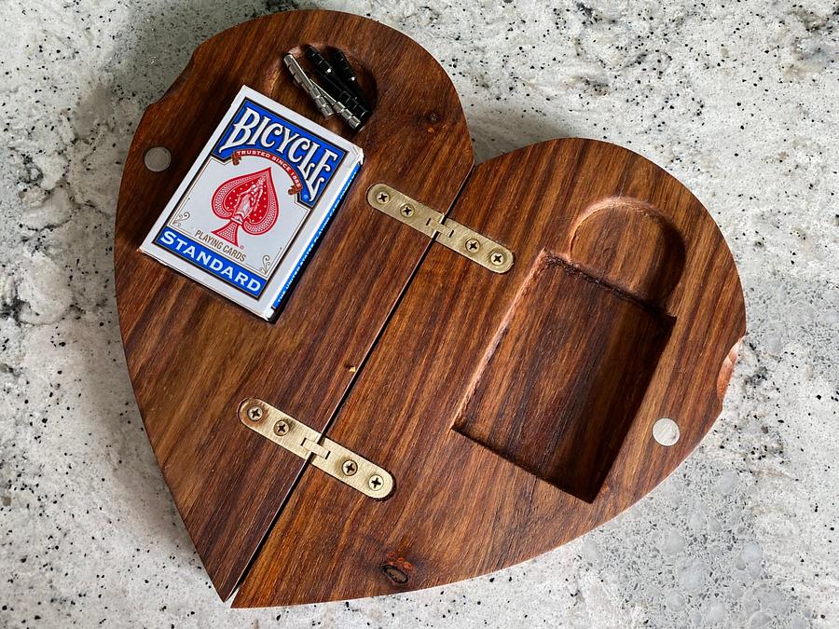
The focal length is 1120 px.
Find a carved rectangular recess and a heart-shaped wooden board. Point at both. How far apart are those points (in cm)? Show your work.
Carved rectangular recess: pixel (565, 376), depth ≈ 52.9 cm
Heart-shaped wooden board: pixel (422, 337), depth ≈ 52.2 cm
Offset in the image plane ≈ 7.0 cm
Depth offset = 52.9 − 52.2 = 0.7 cm
Total distance = √(offset in the image plane² + depth offset²) = √(7.0² + 0.7²) = 7.0 cm
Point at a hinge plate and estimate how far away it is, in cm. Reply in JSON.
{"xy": [315, 448], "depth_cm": 51.0}
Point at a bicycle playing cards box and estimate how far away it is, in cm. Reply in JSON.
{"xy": [254, 202], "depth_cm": 51.7}
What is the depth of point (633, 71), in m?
0.599
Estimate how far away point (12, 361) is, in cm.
56.4
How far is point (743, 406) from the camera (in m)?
0.579
